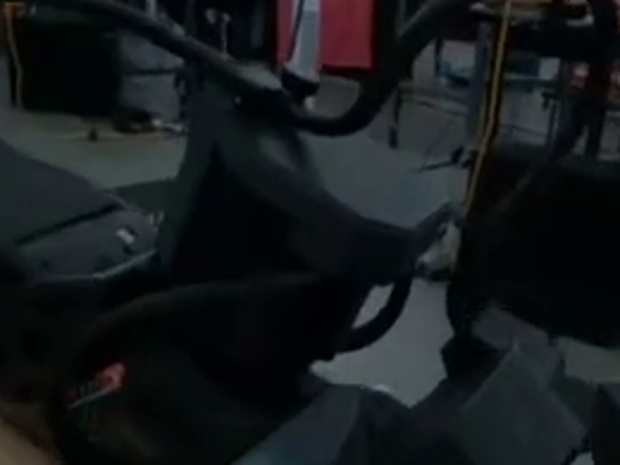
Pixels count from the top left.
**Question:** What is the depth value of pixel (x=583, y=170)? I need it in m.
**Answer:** 2.328 m.

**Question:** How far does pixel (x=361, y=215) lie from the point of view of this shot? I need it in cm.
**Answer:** 21.0 cm.

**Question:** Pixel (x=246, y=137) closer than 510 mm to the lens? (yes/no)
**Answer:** Yes.

